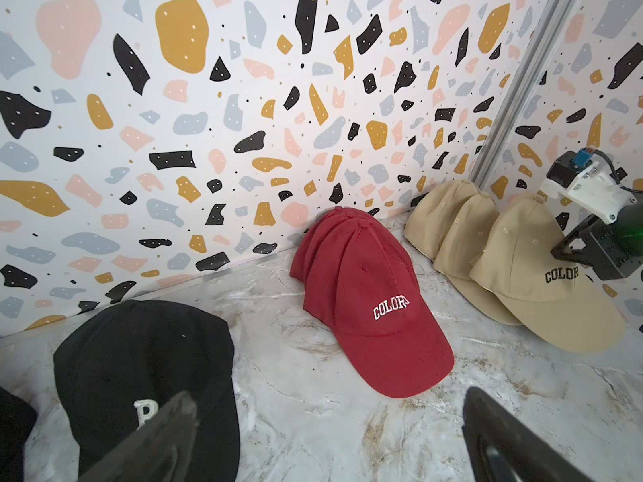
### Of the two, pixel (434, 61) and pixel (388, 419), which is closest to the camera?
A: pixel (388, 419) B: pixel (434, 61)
A

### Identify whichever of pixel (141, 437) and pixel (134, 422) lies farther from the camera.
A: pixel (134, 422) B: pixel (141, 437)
A

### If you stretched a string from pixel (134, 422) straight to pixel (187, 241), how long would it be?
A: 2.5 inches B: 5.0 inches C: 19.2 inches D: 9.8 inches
D

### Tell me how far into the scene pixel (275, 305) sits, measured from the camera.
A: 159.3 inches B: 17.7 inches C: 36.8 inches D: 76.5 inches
B

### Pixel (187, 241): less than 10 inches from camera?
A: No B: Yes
A

